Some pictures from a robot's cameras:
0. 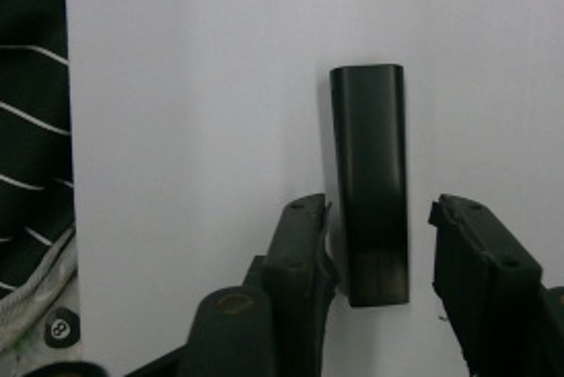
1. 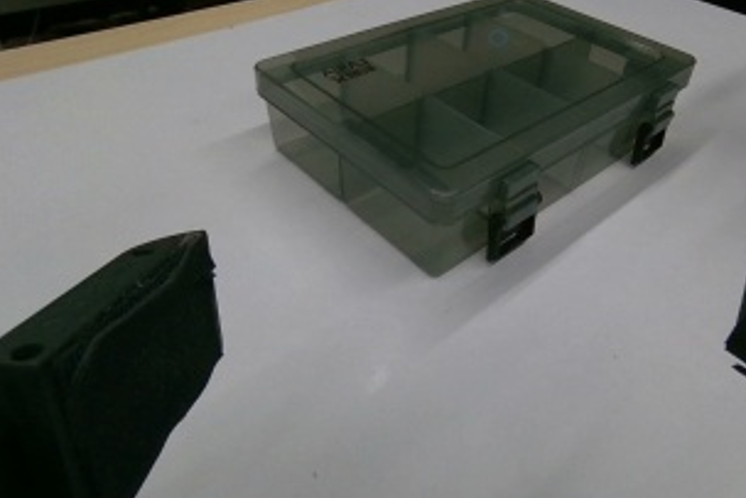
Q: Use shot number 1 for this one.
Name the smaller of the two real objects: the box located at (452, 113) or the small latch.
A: the small latch
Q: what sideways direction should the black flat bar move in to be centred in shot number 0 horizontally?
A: left
